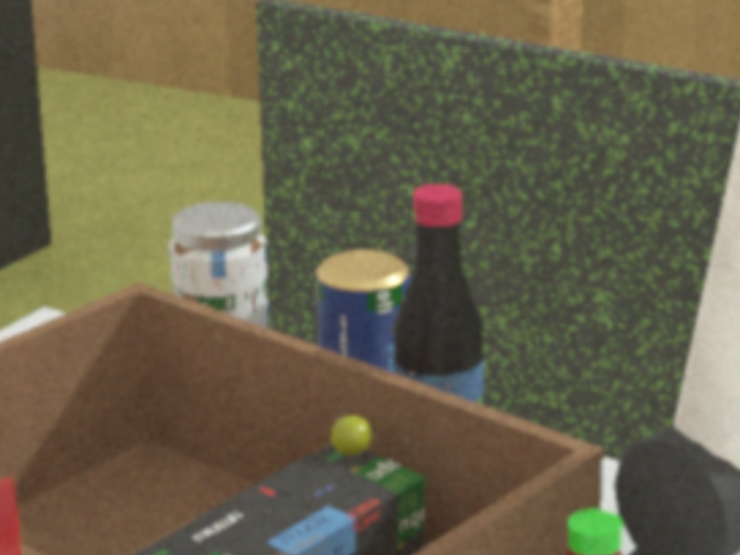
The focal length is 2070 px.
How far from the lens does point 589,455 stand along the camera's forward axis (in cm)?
123.4

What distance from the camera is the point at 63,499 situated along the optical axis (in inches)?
56.60

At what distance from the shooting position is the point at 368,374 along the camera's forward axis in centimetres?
134.1

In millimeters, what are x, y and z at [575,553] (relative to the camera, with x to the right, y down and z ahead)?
(114, 153, 1146)

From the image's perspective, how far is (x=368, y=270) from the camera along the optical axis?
1.490 meters

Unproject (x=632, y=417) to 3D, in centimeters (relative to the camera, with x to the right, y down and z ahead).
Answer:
(23.6, 12.6, 185.7)

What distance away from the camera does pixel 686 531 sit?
47.69 inches

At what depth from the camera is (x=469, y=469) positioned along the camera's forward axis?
4.286 feet

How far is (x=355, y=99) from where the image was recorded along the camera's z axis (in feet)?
6.239

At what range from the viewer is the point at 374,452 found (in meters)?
1.360

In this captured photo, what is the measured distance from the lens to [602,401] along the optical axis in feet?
6.130
